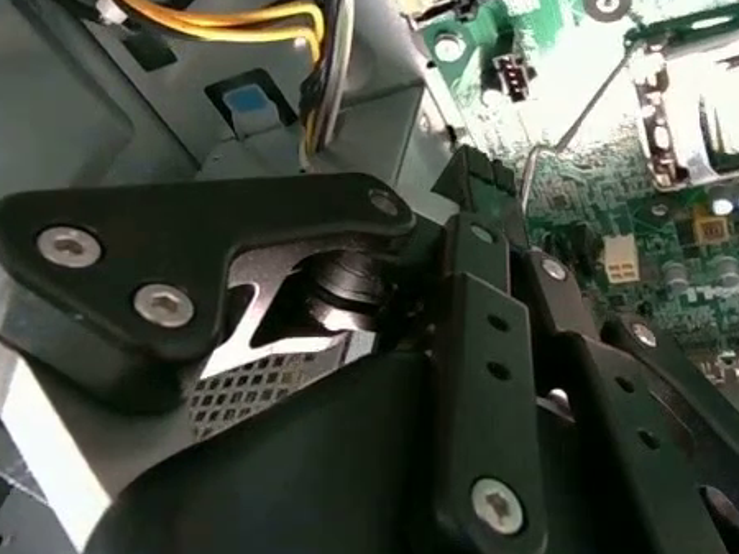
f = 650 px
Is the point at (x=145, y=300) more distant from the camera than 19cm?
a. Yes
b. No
b

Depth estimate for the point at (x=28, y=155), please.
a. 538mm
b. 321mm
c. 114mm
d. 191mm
d

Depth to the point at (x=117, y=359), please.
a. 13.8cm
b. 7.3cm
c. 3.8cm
b

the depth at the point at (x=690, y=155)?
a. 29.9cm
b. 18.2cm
b

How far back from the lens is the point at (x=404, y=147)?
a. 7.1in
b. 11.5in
a

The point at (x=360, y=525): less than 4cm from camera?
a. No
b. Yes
a

